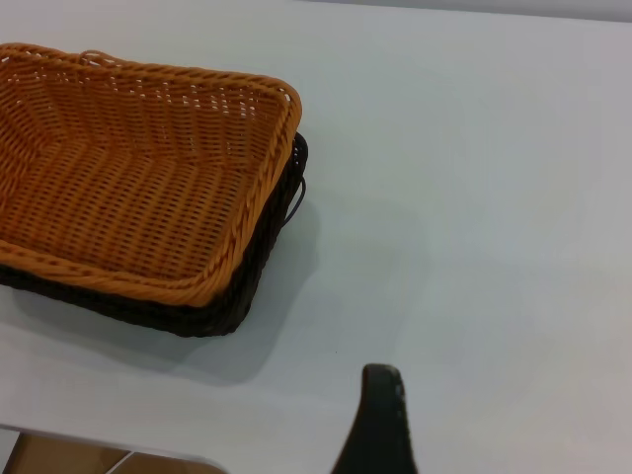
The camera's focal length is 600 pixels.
Q1. Figure out whether pixel <38, 179> or pixel <235, 446> is nearer the camera. Answer in a sentence.
A1. Comparing pixel <235, 446> with pixel <38, 179>, the nearer to the camera is pixel <235, 446>.

Q2. Figure out whether pixel <545, 175> or pixel <250, 366> is nearer the camera. Answer in a sentence.
A2. Comparing pixel <250, 366> with pixel <545, 175>, the nearer to the camera is pixel <250, 366>.

Q3. Figure out whether pixel <119, 21> or pixel <592, 399> is nearer the camera. Answer in a sentence.
A3. Comparing pixel <592, 399> with pixel <119, 21>, the nearer to the camera is pixel <592, 399>.

Q4. Report the depth value at pixel <234, 172>. Answer in a sentence.
A4. The depth of pixel <234, 172> is 21 inches.

